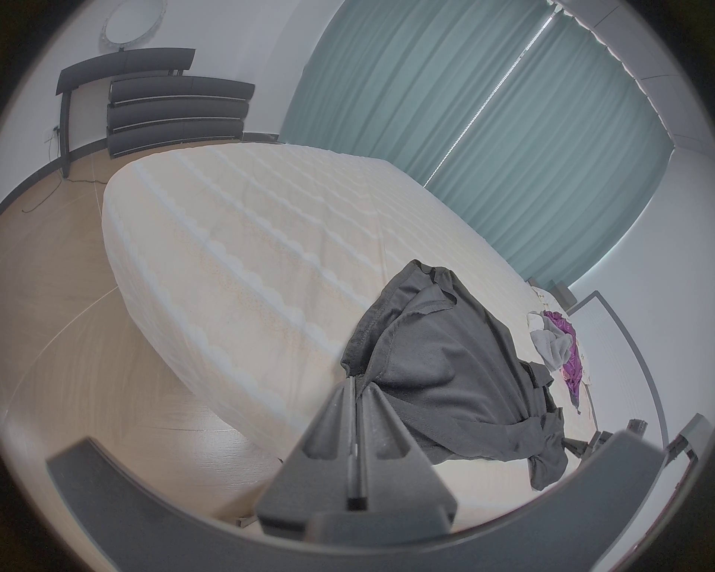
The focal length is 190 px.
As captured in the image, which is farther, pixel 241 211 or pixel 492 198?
pixel 492 198

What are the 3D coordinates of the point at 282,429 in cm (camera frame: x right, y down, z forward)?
(-6.6, 12.6, 13.9)

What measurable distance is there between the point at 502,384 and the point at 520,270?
5.861 feet

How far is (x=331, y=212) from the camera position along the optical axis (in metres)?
0.337

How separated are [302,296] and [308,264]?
1.90 inches

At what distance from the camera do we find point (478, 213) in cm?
138.8

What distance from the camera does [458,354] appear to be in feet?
0.789

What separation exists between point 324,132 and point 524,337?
2.119 m

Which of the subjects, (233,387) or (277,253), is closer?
(233,387)

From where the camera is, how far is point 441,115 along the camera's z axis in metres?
1.106

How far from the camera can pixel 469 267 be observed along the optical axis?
54.8cm

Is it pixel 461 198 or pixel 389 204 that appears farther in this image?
pixel 461 198

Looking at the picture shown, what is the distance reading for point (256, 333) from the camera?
0.515 feet

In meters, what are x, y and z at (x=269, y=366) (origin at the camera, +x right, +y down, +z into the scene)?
(-0.074, 0.068, 0.148)

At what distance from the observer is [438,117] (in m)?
1.125

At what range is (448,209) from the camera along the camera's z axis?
3.687 ft

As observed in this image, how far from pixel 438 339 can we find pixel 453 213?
1.190 metres

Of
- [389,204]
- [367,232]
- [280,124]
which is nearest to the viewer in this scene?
[367,232]

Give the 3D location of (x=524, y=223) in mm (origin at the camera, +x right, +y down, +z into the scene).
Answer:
(1392, -520, 1247)

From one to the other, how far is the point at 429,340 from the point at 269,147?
1.833ft

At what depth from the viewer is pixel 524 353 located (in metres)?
0.402

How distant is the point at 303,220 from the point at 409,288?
19.1 centimetres

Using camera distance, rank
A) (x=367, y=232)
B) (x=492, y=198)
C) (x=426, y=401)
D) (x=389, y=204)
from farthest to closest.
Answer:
(x=492, y=198), (x=389, y=204), (x=367, y=232), (x=426, y=401)
